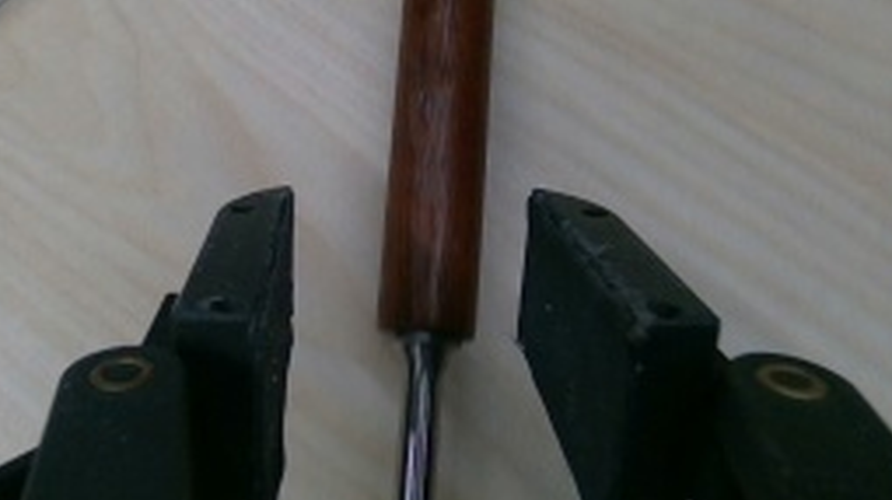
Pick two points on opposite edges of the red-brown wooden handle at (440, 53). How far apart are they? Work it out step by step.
Actual size ≈ 1.6 cm
Edges: (402, 50), (489, 57)
Size in pixels = √((489 − 402)² + (57 − 50)²) = 87 px
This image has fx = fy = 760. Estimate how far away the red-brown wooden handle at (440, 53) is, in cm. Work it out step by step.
Distance from the camera = focal length × actual size / size in pixels = 760 × 1.6 / 87 = 14.0 cm
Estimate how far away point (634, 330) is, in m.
0.07
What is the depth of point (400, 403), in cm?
14.0
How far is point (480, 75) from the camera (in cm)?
14.0
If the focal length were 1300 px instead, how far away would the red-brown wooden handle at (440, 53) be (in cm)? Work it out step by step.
Distance from the camera = focal length × actual size / size in pixels = 1300 × 1.6 / 87 = 23.9 cm
